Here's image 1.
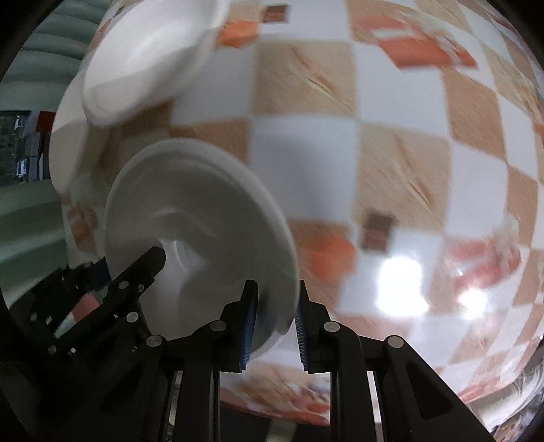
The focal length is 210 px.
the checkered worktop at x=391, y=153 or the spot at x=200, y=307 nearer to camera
checkered worktop at x=391, y=153
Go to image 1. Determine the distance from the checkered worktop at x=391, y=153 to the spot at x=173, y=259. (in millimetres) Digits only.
156
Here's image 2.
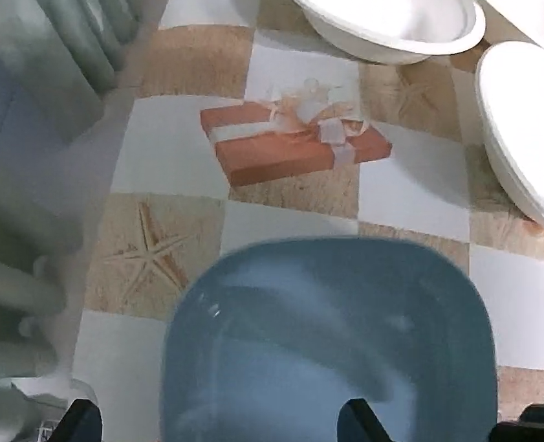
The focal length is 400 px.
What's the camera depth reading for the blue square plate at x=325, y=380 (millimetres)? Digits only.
173
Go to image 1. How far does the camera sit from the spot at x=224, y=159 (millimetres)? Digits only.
88
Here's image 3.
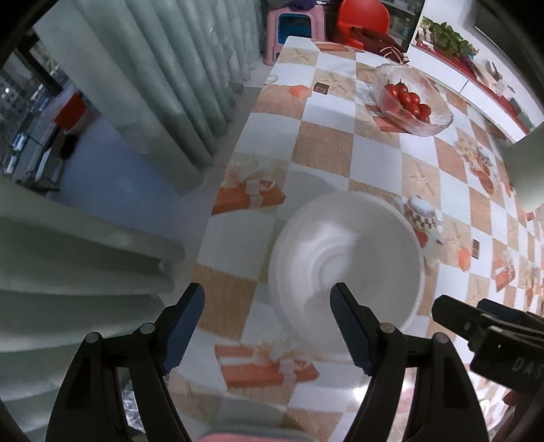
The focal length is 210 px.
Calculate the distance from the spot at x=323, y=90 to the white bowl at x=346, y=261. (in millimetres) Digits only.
243
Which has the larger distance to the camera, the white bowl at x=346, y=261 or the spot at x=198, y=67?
spot at x=198, y=67
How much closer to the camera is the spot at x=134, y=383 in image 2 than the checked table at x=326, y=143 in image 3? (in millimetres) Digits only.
60
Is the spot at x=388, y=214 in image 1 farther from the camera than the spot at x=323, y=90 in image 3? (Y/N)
N
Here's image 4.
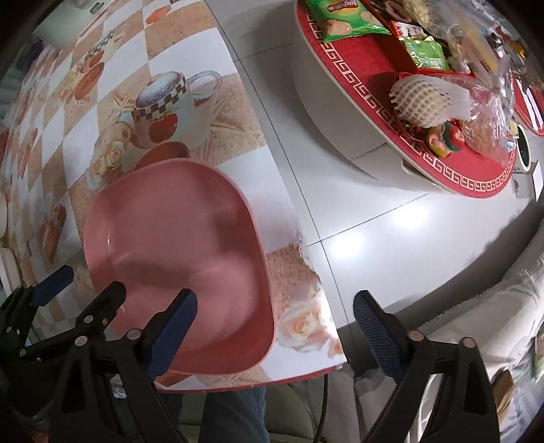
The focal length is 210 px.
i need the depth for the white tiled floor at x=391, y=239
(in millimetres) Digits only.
644
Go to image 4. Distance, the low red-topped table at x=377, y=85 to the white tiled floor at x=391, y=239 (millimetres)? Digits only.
538
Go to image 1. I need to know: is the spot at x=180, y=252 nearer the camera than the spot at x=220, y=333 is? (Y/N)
N
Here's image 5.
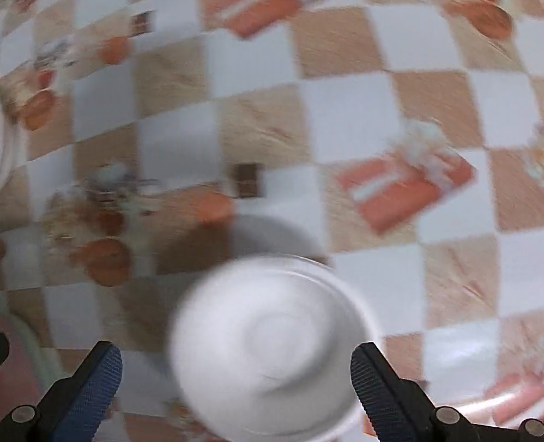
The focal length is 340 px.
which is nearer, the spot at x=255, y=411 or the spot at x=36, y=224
spot at x=255, y=411
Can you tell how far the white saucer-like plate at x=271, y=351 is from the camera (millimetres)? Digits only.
216
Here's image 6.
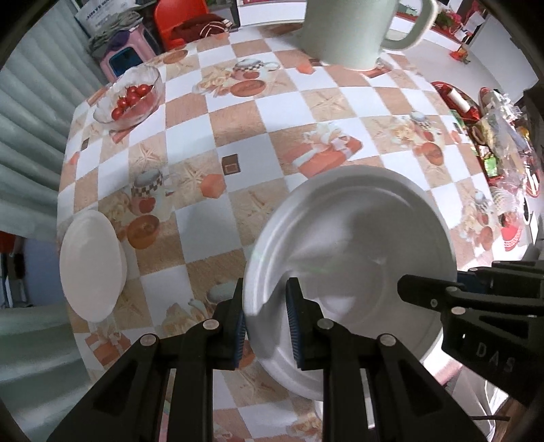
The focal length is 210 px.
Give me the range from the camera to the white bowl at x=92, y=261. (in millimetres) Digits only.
211
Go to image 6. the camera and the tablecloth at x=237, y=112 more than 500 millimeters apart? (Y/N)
N
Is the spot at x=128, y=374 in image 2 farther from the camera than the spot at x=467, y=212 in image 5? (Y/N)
N
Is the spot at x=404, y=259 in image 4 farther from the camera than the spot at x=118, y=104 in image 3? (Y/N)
Y
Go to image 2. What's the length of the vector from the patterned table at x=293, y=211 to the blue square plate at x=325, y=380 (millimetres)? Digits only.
86
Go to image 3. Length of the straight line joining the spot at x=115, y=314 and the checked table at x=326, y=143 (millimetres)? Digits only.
667
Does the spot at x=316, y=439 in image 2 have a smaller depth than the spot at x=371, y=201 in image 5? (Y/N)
Y
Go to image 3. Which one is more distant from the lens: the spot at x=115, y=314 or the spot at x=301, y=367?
spot at x=115, y=314
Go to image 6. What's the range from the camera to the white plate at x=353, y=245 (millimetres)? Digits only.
147
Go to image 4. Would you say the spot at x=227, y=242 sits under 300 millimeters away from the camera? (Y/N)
Y
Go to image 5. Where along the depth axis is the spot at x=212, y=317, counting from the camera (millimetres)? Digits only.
211
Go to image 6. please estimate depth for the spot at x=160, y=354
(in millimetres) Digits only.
62
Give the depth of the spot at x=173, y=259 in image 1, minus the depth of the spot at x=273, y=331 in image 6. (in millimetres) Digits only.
31
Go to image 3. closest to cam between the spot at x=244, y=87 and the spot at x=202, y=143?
spot at x=202, y=143
